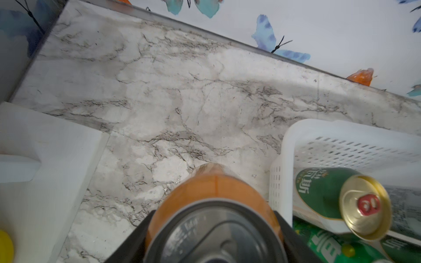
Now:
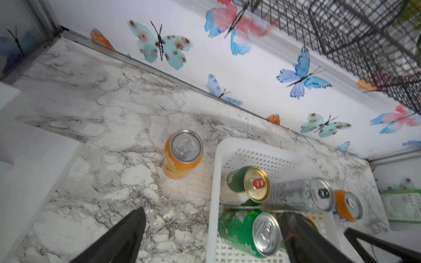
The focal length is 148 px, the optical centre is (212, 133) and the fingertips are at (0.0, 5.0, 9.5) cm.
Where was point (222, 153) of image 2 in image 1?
[293, 145]
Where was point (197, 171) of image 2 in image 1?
[246, 163]
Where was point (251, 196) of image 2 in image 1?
[353, 228]
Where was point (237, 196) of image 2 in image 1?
[320, 219]
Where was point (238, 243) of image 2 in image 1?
out of view
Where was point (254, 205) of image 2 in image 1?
[355, 238]
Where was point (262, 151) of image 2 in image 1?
[357, 139]
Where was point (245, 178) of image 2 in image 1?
[341, 195]
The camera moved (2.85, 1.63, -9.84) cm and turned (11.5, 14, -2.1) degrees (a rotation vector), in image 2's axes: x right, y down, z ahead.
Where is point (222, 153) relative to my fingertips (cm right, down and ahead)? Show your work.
Same point in image 1: (293, 145)
Lens distortion: small
With the camera's turn undone = (293, 145) rotated by (-11.5, -14, 2.1) degrees = (252, 175)
Parallax in x = 252 − 222 = 30 px
Pixels from centre = 252 − 212 = 40 px
Depth = (focal length × move right − pixels from centre × move ahead) / parallax = (148 × 2.85 − 40 × (-9.84)) / 30 = (421.8 − (-393.6)) / 30 = 815.4 / 30 = 27.2 cm
Right of the camera ≈ 1.8 cm
Down from the camera ≈ 3.3 cm
Offset = (right, down, depth) − fingertips = (1.8, 3.3, 27.2) − (0.0, 5.0, 9.5) = (1.8, -1.7, 17.7) cm
Between the fingers? no
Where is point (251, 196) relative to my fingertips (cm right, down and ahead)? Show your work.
Same point in image 1: (353, 228)
Lens distortion: small
With the camera's turn undone = (353, 228) rotated by (-11.5, -14, 2.1) degrees = (307, 257)
Parallax in y = 257 − 196 = 61 px
Pixels from centre = 257 − 133 = 124 px
Depth = (focal length × move down − pixels from centre × move ahead) / parallax = (148 × 1.63 − 124 × (-9.84)) / 61 = (241.24 − (-1220.16)) / 61 = 1461.4 / 61 = 24.0 cm
Right of the camera ≈ 6.3 cm
Down from the camera ≈ 9.5 cm
Offset = (right, down, depth) − fingertips = (6.3, 9.5, 24.0) − (0.0, 5.0, 9.5) = (6.3, 4.5, 14.5) cm
Between the fingers? no
